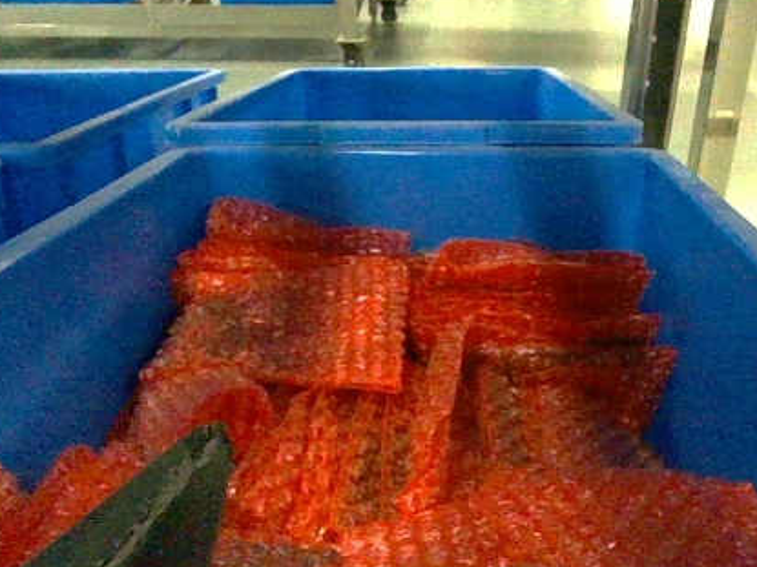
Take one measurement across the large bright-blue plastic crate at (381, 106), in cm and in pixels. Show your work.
True size ≈ 34.6 cm
Edge pixels: (210, 106), (613, 106)
Size in pixels = 613 − 210 = 403 px
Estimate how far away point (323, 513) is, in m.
0.288
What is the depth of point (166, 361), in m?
0.386
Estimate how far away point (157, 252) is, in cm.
44.2
